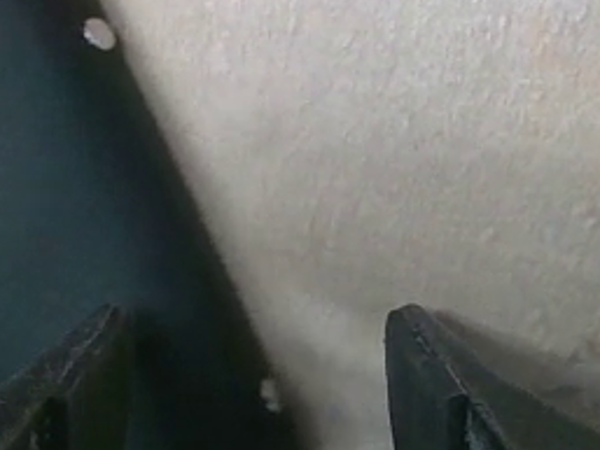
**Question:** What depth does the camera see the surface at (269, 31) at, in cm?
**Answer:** 15.3cm.

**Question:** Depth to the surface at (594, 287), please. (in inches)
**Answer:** The surface at (594, 287) sits about 5.3in away.

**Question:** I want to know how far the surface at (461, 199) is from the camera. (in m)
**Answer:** The camera is 0.142m from the surface at (461, 199).

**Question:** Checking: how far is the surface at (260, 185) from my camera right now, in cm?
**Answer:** Depth: 16.1cm.

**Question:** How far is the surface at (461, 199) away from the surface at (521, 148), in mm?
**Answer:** Estimated: 13mm.

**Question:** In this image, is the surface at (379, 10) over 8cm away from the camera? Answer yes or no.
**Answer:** Yes

